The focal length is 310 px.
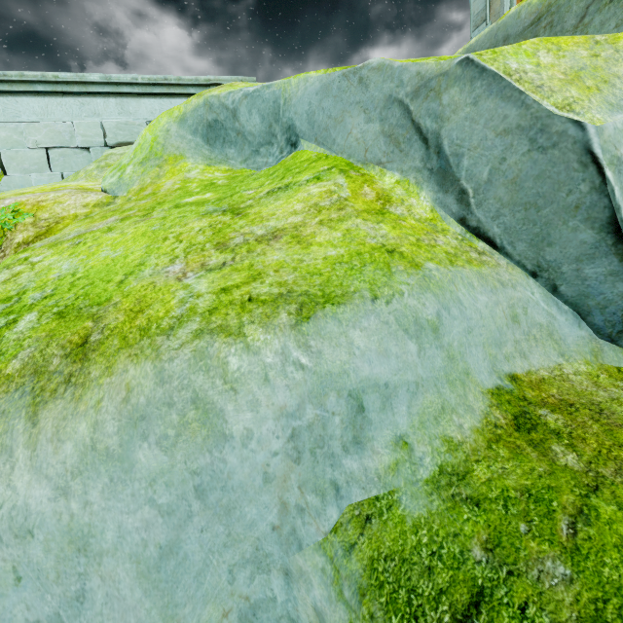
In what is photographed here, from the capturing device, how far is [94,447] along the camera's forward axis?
43.2 inches

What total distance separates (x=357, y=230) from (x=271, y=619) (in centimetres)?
179

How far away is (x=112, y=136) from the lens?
18.8ft

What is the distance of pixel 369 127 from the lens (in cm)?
252

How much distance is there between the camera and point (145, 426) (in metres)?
1.10

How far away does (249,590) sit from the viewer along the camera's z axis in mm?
1195

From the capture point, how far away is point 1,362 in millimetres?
1343

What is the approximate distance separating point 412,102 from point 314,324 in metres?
1.92

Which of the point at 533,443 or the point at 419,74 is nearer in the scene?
the point at 533,443

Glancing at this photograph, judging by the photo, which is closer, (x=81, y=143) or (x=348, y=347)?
(x=348, y=347)

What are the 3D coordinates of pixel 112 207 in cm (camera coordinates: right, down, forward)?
(-200, -104, 313)

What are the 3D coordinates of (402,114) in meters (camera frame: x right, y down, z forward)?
(0.66, -1.44, 2.28)

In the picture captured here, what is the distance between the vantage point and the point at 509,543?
1016 millimetres

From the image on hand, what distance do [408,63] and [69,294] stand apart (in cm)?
266

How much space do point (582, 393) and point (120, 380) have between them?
6.83 feet

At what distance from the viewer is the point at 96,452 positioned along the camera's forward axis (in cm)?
109

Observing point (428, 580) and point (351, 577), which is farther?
point (351, 577)

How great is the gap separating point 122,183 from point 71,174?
2.78 m

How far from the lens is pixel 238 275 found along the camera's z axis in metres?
1.47

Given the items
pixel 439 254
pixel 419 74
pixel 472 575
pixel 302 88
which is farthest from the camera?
pixel 302 88

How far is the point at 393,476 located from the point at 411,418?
0.76 feet

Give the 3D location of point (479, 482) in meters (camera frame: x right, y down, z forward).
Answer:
(0.62, 0.63, 1.16)

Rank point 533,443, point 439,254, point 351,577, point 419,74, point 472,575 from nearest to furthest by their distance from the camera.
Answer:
point 472,575 < point 351,577 < point 533,443 < point 439,254 < point 419,74
